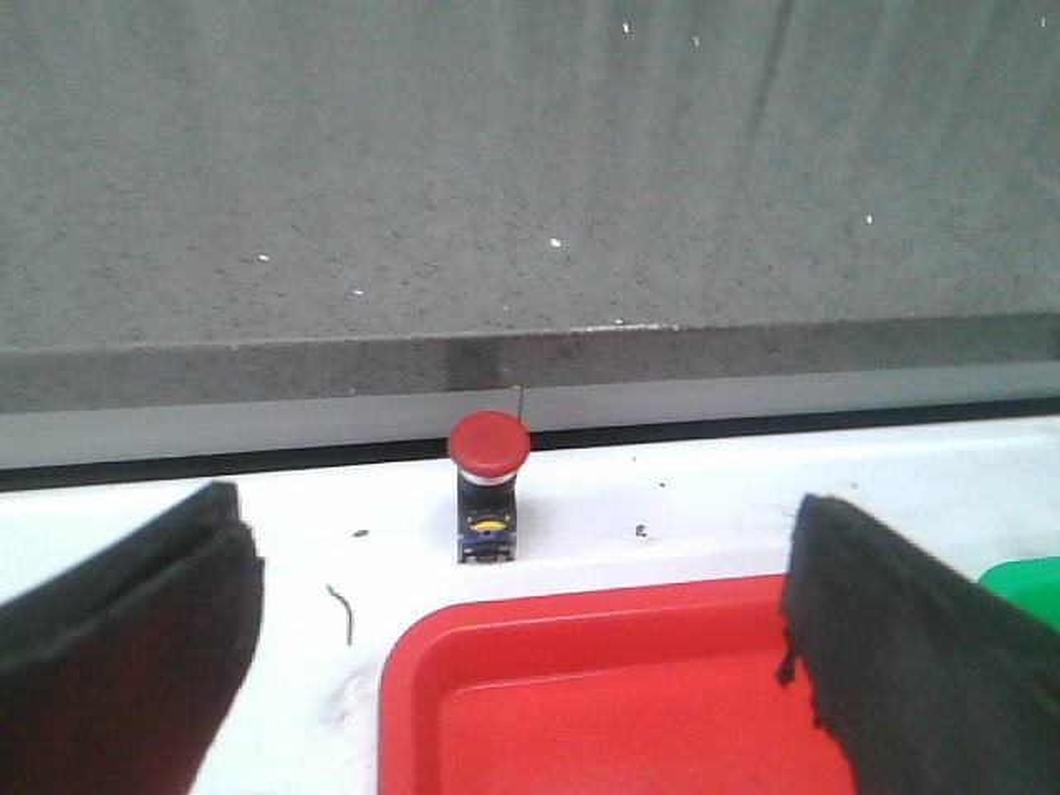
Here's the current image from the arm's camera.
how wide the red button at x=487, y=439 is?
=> 37 mm
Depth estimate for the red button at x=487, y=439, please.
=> 378 mm
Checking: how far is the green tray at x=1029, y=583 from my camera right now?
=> 392 mm
